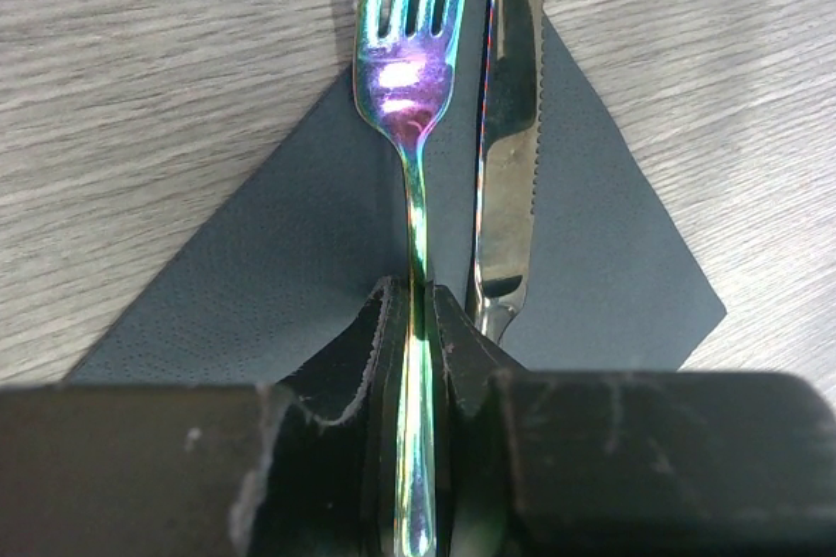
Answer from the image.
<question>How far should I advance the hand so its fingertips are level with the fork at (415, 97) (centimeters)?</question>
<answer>1.9</answer>
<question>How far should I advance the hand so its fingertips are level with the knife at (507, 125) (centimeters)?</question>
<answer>2.9</answer>
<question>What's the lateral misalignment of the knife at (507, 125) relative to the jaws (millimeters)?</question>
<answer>right 24</answer>
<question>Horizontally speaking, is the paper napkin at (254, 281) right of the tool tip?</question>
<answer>No</answer>
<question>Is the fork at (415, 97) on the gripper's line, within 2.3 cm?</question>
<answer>No</answer>
